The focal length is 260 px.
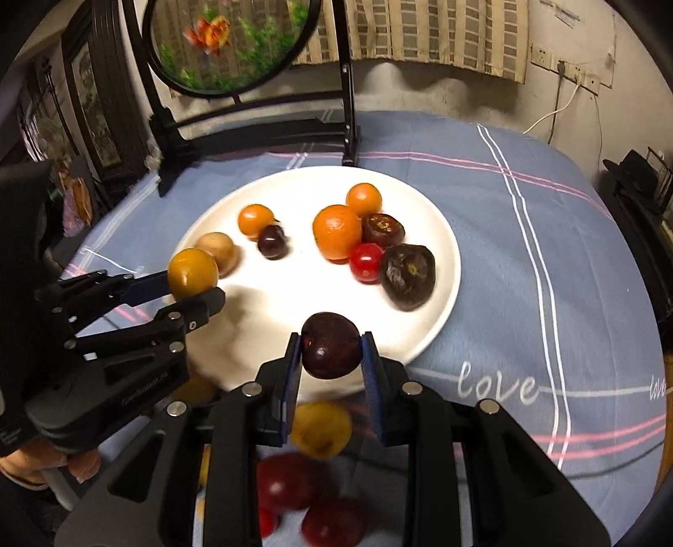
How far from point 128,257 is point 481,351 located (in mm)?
427

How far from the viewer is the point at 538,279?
18.4cm

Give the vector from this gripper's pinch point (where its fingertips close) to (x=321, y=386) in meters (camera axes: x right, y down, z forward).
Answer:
(-0.008, 0.028, 0.011)

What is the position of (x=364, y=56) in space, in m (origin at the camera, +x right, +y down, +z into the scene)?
(0.107, -0.732, 0.634)

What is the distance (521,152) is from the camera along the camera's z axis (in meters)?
0.31

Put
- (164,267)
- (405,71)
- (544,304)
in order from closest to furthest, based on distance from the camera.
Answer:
(544,304) → (164,267) → (405,71)

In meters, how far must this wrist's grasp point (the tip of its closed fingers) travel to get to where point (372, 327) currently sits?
0.06

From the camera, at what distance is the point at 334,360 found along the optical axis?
102 mm

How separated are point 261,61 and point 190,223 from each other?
0.815 ft

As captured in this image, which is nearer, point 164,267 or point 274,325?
point 274,325

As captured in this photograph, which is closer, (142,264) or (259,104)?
(142,264)

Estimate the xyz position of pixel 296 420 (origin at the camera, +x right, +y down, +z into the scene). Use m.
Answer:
(-0.021, 0.084, 0.130)

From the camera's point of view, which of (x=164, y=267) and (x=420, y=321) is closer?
(x=420, y=321)

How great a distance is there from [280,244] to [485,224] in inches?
8.16

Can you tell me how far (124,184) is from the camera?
1.16 meters

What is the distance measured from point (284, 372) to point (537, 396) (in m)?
0.18

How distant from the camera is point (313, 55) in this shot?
58.9 centimetres

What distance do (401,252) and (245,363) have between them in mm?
139

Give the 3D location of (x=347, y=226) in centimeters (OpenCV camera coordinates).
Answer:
(1.2, -3.9, 20.3)

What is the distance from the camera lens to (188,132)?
1.05 m

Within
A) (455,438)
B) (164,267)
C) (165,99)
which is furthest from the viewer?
(165,99)

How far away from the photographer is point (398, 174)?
0.30m

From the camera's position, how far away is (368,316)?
19.3 centimetres

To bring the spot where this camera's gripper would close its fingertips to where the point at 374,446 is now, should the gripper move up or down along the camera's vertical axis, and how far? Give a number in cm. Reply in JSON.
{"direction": "down", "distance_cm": 7.4}

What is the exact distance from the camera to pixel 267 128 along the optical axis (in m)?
0.35

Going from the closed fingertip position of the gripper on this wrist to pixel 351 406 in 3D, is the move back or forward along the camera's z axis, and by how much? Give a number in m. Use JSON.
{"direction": "forward", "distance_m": 0.029}

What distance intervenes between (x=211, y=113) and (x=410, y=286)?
401 mm
